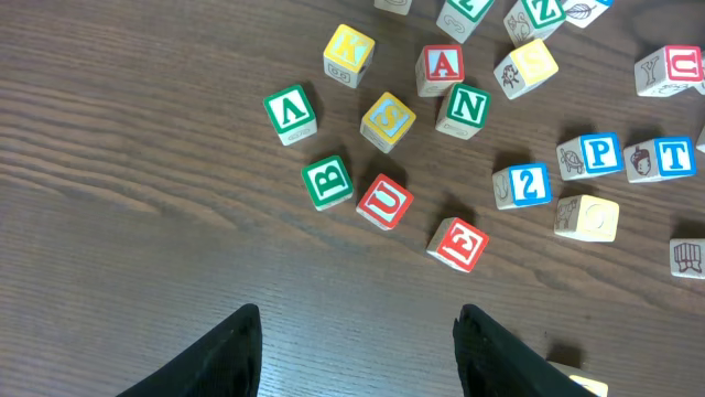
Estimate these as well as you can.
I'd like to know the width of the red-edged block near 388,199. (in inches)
approximately 1.2 in
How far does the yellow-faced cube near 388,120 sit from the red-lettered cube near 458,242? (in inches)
approximately 4.0 in
